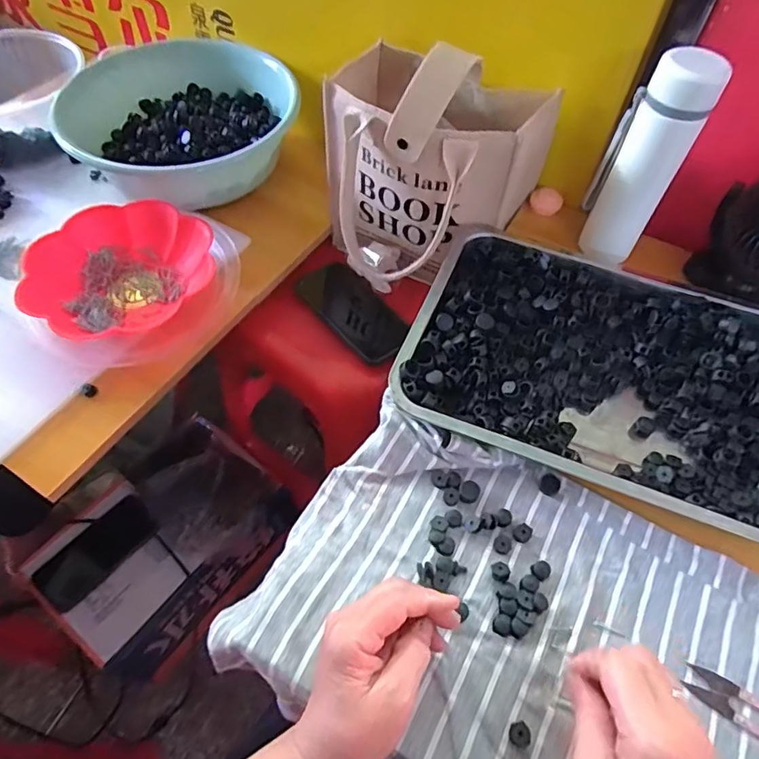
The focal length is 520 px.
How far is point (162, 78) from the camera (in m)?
0.67
